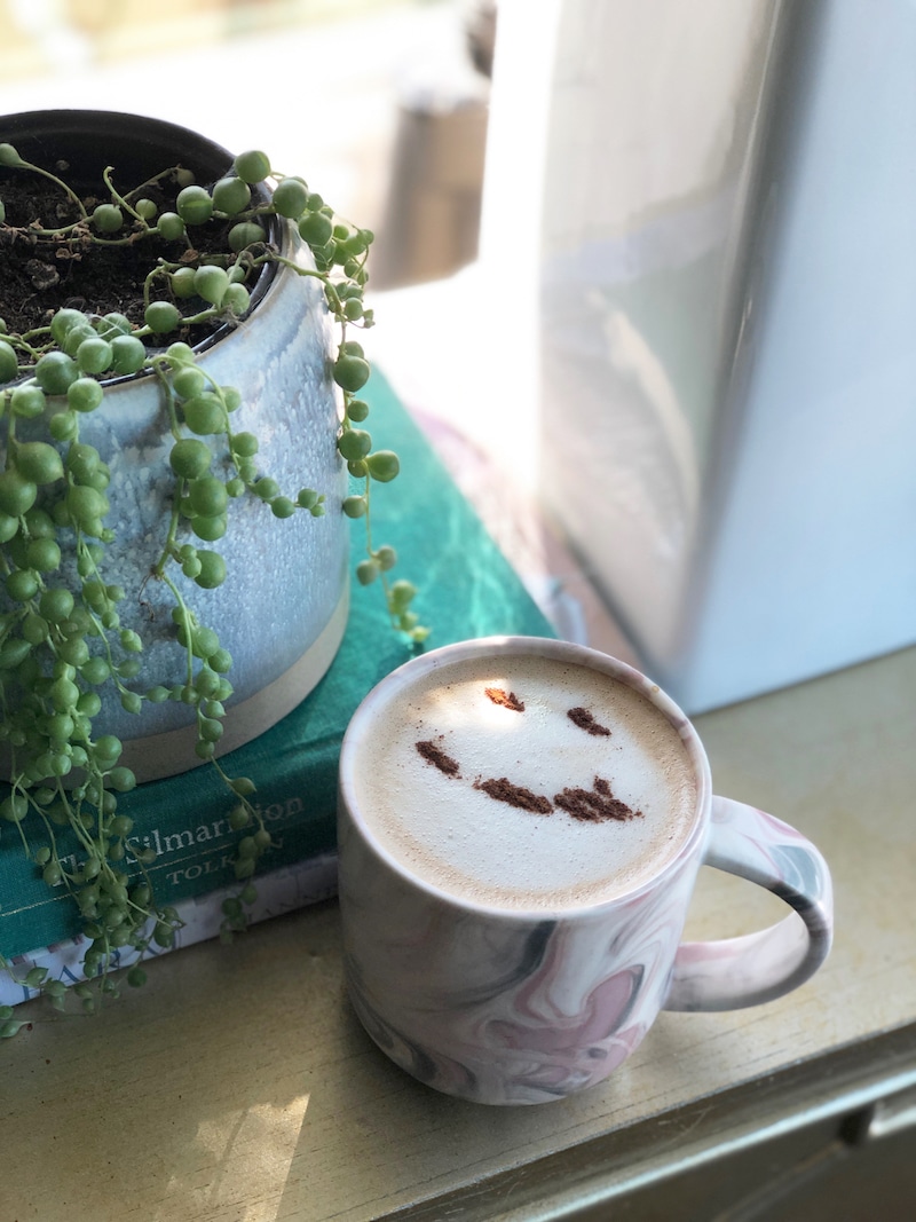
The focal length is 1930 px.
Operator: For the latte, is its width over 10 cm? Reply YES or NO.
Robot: NO
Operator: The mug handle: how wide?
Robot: About 3.5 cm, judging by the image.
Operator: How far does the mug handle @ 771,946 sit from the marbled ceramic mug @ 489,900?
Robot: Roughly 9.5 cm.
